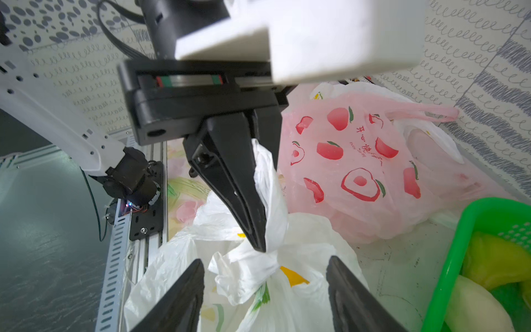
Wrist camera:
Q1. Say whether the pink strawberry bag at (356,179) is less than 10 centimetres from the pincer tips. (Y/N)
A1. N

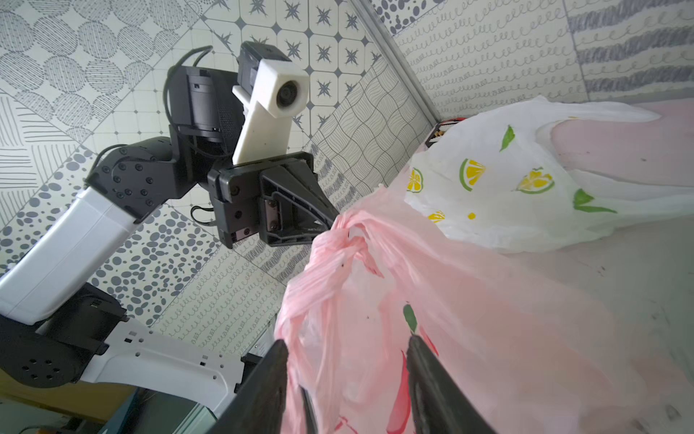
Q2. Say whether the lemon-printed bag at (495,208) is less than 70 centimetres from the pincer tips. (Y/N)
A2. Y

